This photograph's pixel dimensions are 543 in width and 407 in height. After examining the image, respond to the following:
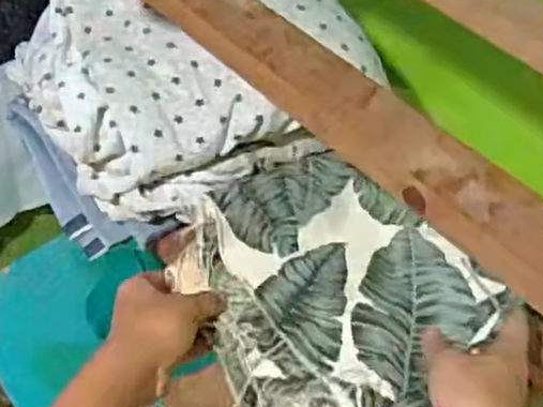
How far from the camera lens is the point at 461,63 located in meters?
0.81

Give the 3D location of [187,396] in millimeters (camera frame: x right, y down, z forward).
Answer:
(-85, 186, 745)

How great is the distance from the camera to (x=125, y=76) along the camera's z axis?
1.731ft

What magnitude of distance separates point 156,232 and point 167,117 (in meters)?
0.11

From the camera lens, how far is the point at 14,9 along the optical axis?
663 millimetres

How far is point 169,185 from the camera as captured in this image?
0.56 metres

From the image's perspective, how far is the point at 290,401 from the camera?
1.664ft

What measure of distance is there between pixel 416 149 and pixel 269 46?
3.71 inches

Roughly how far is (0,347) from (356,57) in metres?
0.49

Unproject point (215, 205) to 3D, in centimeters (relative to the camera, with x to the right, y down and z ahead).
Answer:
(-4.3, 0.0, 54.3)

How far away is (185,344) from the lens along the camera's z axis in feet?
1.55

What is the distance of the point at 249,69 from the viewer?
1.260 feet

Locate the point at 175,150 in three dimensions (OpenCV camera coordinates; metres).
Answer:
(-0.071, -0.039, 0.530)

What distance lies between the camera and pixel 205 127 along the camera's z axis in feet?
1.77

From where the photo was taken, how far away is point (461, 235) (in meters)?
0.33
